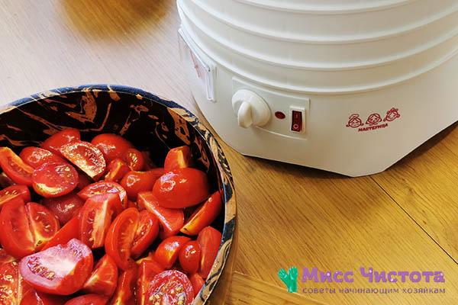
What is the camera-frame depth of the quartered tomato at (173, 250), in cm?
42.9
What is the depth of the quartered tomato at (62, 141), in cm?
49.7
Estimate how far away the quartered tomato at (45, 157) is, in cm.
48.3
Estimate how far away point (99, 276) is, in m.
0.40
